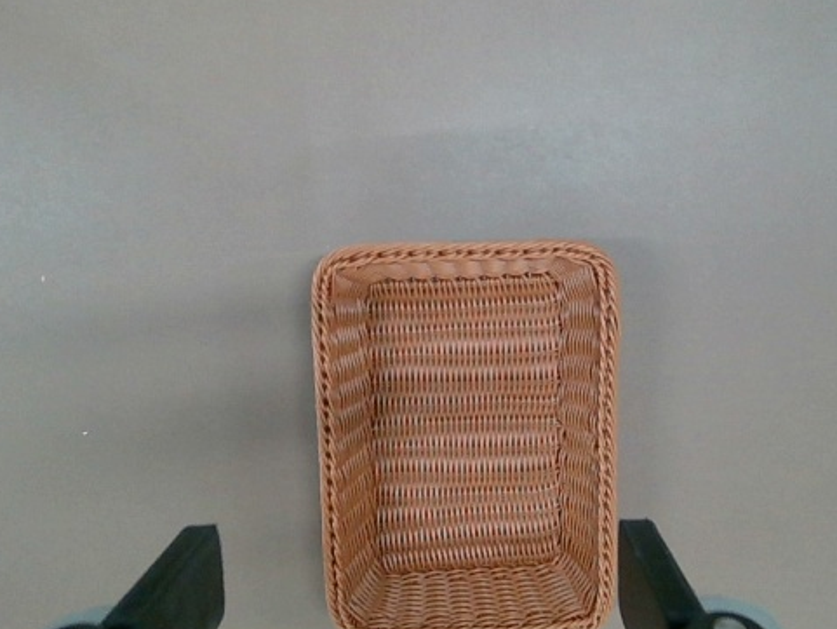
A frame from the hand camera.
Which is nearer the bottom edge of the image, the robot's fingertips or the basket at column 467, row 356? The robot's fingertips.
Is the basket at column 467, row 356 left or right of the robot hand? Right.
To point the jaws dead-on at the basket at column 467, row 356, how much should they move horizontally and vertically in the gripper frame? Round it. 2 centimeters to the right / 5 centimeters down.
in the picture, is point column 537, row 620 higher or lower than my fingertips Lower.
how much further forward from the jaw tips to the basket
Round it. 43 centimeters.
